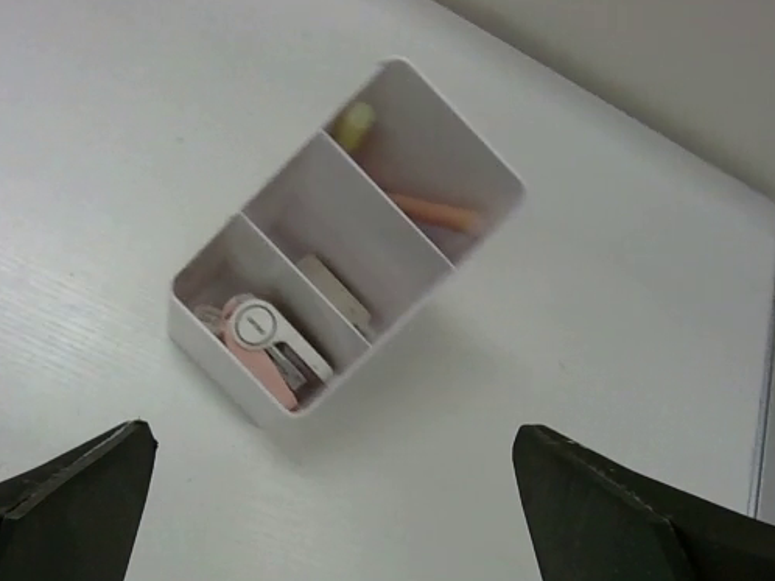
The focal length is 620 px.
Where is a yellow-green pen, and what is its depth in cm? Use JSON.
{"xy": [355, 123], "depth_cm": 29.2}
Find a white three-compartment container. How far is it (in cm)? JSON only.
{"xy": [215, 359], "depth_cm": 32.0}
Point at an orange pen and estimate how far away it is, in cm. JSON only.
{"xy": [436, 214], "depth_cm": 32.5}
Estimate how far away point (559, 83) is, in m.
0.488
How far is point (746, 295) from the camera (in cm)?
49.9
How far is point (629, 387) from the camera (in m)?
0.444
